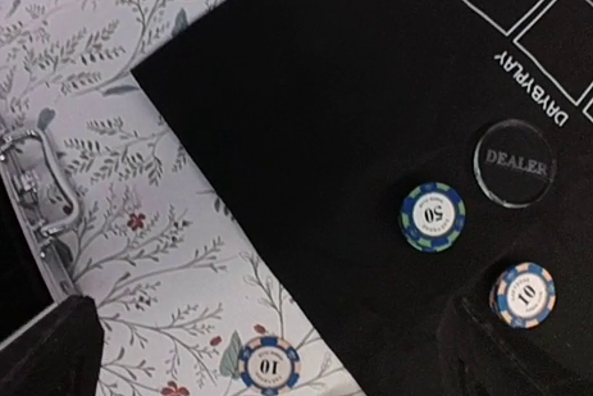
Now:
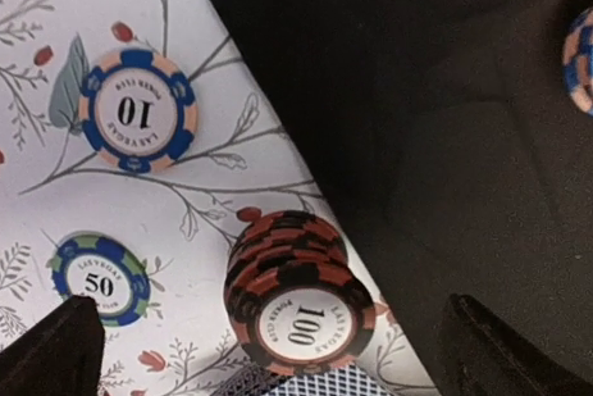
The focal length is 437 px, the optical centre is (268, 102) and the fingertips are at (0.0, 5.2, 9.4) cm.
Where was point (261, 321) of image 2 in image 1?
out of view
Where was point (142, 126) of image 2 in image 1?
[273, 373]
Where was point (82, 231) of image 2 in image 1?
out of view
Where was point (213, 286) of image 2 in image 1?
out of view
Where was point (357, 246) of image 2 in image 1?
out of view
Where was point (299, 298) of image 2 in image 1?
out of view
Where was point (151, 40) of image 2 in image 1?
[275, 332]
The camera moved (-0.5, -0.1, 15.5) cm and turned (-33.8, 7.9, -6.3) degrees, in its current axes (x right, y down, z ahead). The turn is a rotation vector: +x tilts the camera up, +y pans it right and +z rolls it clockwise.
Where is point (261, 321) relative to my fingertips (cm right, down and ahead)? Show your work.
Same point in image 1: out of view, so can't triangulate
Depth ≈ 10.9 cm
Right of the camera ≈ -0.2 cm
Down from the camera ≈ 5.9 cm
From the fingertips = (right, down, depth) - fingertips = (-0.2, 5.9, 10.9) - (0.0, 5.2, 9.4) = (-0.2, 0.7, 1.5) cm
Between the fingers? maybe
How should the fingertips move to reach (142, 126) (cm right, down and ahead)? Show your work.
Same point in image 1: (273, 373)
Lens distortion: large, but it mostly cancels out here
Without the rotation = (273, 373) rotated by (33.8, -7.9, 6.3) degrees = (202, 84)
Shift in x = 202 - 142 = 60 px
Pixels from centre = 202 - 268 = -66 px
Depth = (focal length * move right - pixels from centre * move ahead) / shift = (437 * (-0.5) - (-66) * 15.5) / 60 = (-218.5 - (-1023)) / 60 = 804.5 / 60 = 13.4 cm
Right of the camera = (x - centre x) * depth / focal length = (142 - 268) * 13.4 / 437 = -3.9 cm
Down from the camera = (y - centre y) * depth / focal length = (126 - 102) * 13.4 / 437 = 0.7 cm
From the fingertips = (right, down, depth) - fingertips = (-3.9, 0.7, 13.4) - (0.0, 5.2, 9.4) = (-3.9, -4.5, 4.0) cm
Between the fingers? no
